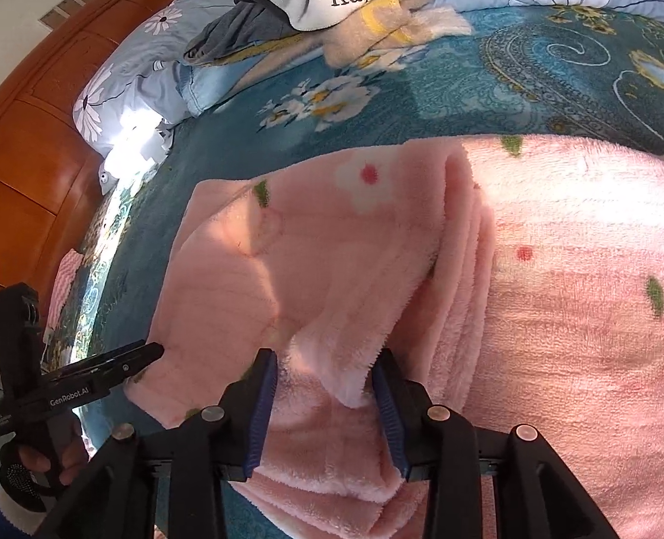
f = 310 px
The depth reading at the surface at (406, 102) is 235 millimetres.
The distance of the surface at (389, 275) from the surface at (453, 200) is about 41 millimetres.
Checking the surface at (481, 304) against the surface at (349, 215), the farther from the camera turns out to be the surface at (349, 215).
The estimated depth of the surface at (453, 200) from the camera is 114 millimetres.
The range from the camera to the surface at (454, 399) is 106 millimetres.
